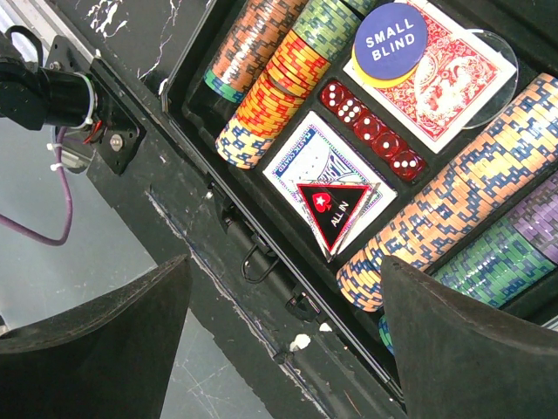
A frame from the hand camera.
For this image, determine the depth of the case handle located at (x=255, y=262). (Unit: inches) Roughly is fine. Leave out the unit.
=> 13
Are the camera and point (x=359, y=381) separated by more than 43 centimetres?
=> No.
